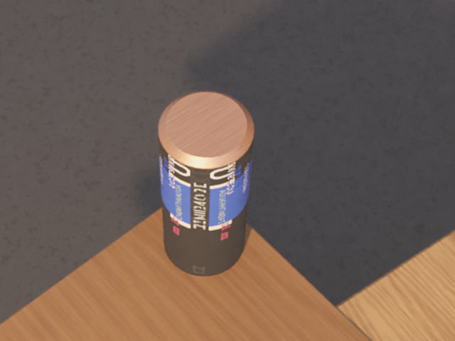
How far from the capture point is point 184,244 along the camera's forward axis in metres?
0.612

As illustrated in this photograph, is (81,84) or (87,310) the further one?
(81,84)

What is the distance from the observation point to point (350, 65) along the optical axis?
5.556 ft

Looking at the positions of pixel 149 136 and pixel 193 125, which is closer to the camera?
pixel 193 125

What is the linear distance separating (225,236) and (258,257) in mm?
58

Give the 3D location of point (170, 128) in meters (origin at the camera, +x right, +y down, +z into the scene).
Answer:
(-0.031, -0.023, 0.546)

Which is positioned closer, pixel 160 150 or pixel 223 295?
pixel 160 150

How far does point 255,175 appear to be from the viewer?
1562 millimetres

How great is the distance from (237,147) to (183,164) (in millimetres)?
31

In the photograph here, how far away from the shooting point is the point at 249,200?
60.46 inches

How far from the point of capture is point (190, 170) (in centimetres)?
54.1

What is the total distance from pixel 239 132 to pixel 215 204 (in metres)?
0.048

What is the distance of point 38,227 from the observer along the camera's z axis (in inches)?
58.97

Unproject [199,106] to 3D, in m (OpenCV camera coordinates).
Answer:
(-0.016, -0.036, 0.555)

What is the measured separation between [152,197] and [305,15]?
0.459 m

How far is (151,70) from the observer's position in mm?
1674

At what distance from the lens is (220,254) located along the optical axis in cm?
62.0

